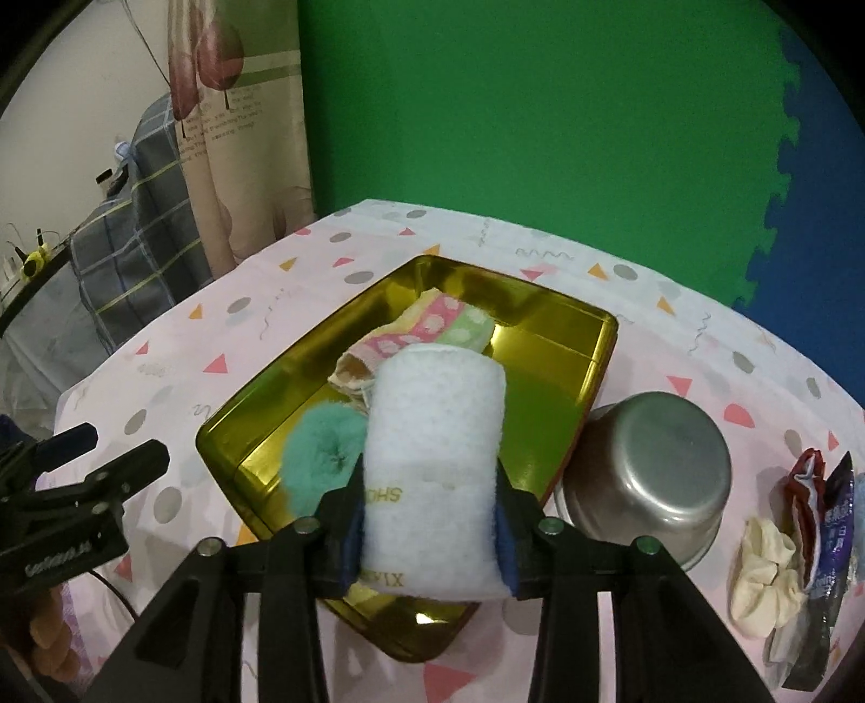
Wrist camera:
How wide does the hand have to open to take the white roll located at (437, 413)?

~3.9 cm.

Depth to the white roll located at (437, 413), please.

~9.7 cm.

